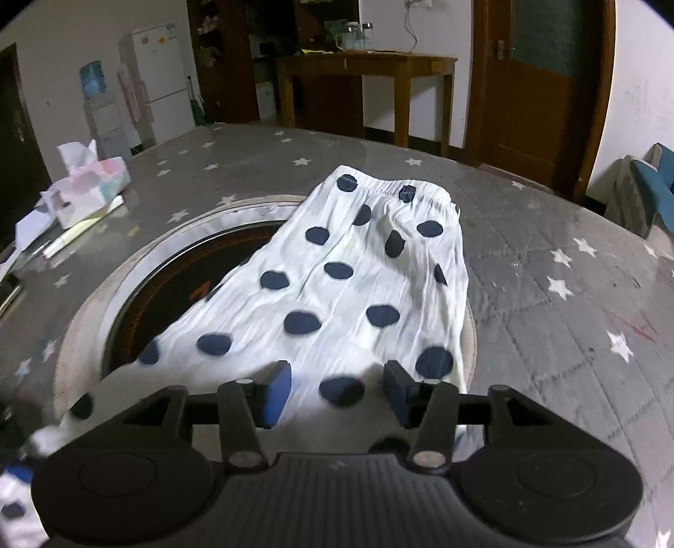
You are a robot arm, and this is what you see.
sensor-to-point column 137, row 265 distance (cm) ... 26.1
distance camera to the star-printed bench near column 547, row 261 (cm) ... 23.1
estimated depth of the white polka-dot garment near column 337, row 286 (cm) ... 21.6
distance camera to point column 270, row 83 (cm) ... 310.6
